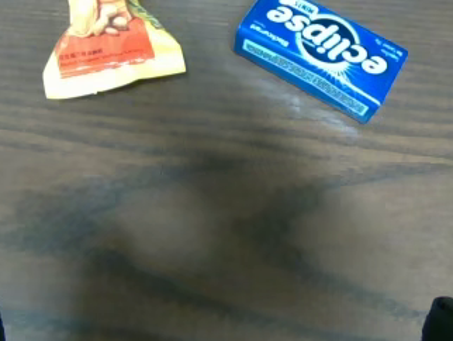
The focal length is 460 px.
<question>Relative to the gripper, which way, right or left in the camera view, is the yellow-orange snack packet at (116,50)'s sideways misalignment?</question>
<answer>left</answer>
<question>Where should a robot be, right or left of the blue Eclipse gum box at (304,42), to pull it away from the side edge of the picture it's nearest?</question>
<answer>left</answer>
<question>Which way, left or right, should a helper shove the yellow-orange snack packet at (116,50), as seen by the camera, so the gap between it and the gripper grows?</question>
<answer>left</answer>
